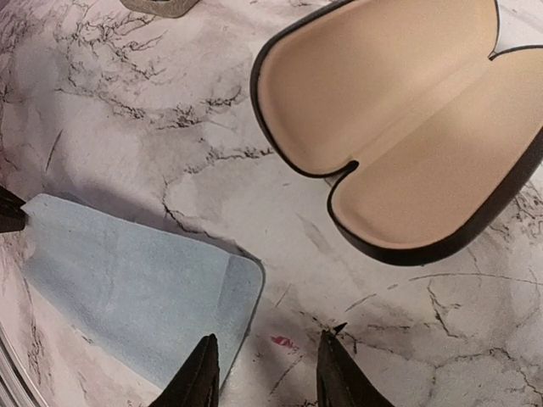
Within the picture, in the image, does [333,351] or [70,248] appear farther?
[70,248]

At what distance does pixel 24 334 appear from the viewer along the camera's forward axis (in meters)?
0.129

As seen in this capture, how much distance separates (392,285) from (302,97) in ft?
0.268

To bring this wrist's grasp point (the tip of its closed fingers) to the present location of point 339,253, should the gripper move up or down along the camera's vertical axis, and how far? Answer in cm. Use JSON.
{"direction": "up", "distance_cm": 3.1}

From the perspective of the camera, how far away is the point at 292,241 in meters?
0.120

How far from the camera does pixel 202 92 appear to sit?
144 millimetres

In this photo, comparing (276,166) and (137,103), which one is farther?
(137,103)

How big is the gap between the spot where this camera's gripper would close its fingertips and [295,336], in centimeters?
2.1

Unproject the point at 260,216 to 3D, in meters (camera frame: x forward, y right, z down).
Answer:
(0.125, -0.002, 0.006)

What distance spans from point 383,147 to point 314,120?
0.036m

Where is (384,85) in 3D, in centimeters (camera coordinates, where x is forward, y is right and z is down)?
(10.8, 5.0, -4.8)

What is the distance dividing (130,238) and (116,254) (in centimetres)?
1.1

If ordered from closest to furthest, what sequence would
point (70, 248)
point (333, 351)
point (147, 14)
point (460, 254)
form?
1. point (333, 351)
2. point (460, 254)
3. point (70, 248)
4. point (147, 14)

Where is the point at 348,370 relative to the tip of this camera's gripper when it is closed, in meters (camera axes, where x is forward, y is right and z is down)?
(-0.025, 0.022, -0.006)

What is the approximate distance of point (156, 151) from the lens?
14.0 centimetres

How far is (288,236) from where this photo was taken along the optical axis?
121mm

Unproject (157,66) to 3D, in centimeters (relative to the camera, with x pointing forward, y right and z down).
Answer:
(15.5, -6.4, -8.1)

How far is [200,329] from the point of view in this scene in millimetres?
115

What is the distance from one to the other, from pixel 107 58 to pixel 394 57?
178 millimetres

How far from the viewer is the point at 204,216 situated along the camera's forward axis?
128 mm

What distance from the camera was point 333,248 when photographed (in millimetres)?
117

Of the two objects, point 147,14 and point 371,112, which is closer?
point 371,112

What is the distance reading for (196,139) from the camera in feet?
0.453

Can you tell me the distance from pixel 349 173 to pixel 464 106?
72 mm

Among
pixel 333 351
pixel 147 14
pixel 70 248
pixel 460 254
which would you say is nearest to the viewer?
pixel 333 351

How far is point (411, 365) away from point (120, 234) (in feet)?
0.472

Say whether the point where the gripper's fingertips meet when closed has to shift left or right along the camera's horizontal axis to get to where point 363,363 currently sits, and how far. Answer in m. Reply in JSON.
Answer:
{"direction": "right", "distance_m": 0.040}
